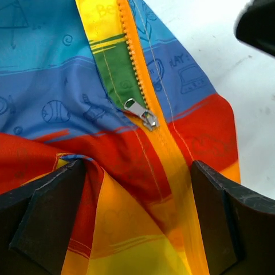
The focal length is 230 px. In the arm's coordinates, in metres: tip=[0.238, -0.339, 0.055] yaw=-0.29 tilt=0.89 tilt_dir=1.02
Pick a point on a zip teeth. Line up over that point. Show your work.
Zip teeth: at (132, 57)
Spot straight below the gripper: (137, 164)
Gap right in the picture ≈ -0.003 m
Gap up in the picture ≈ 0.070 m
Picture right, in the arm's axes = (cos(yaw), sin(yaw)) = (cos(-0.29), sin(-0.29)) = (0.958, -0.286)
Picture up, in the arm's axes = (-sin(yaw), cos(yaw)) = (0.286, 0.958)
Move = gap right · picture right + gap up · picture up = -0.003 · (0.958, -0.286) + 0.070 · (0.286, 0.958) = (0.017, 0.068) m
New position = tip + move = (0.238, -0.339) + (0.017, 0.068) = (0.255, -0.271) m
Distance to move = √(0.017² + 0.068²) = 0.070 m
Lined up already (within 0.02 m)? 0.070 ≥ 0.02, so no
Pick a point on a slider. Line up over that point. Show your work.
Slider: at (141, 113)
Spot straight below the gripper: (137, 164)
Gap right in the picture ≈ 0.001 m
Gap up in the picture ≈ 0.034 m
Picture right, in the arm's axes = (cos(yaw), sin(yaw)) = (cos(-0.29), sin(-0.29)) = (0.958, -0.286)
Picture up, in the arm's axes = (-sin(yaw), cos(yaw)) = (0.286, 0.958)
Move = gap right · picture right + gap up · picture up = 0.001 · (0.958, -0.286) + 0.034 · (0.286, 0.958) = (0.011, 0.032) m
New position = tip + move = (0.238, -0.339) + (0.011, 0.032) = (0.249, -0.307) m
Distance to move = √(0.011² + 0.032²) = 0.034 m
Lined up already (within 0.02 m)? 0.034 ≥ 0.02, so no
